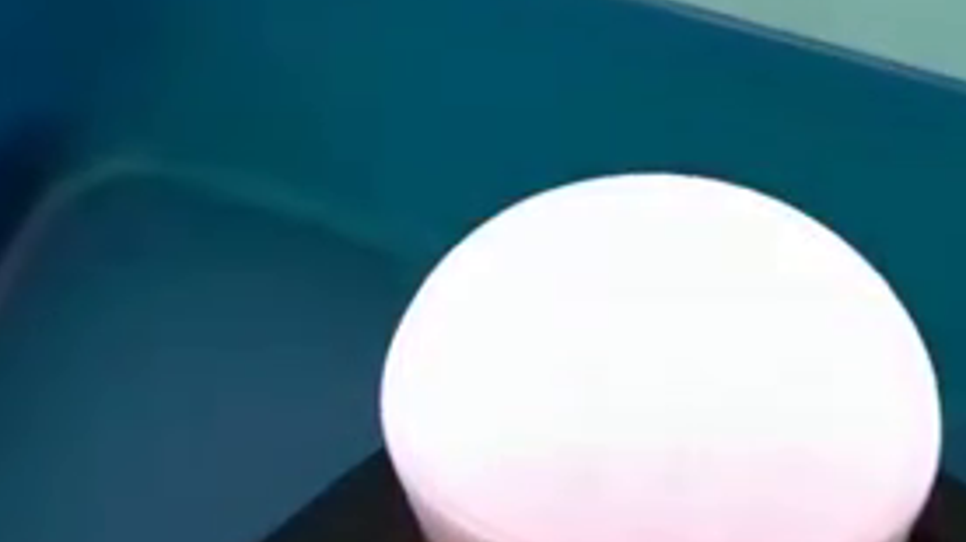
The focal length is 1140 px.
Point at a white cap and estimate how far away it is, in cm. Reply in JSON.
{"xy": [666, 407], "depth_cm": 8.5}
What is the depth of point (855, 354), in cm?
8.8
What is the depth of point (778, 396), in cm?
8.5
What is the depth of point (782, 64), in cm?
13.8
